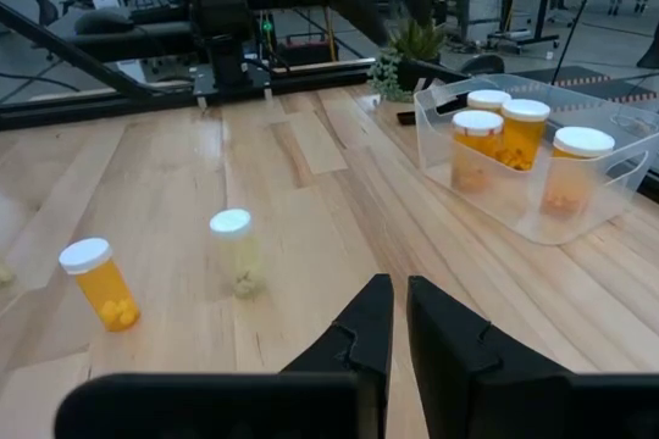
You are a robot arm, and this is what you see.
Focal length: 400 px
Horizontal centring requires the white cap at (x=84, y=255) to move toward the right.
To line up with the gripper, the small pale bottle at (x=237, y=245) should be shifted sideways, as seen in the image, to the right.
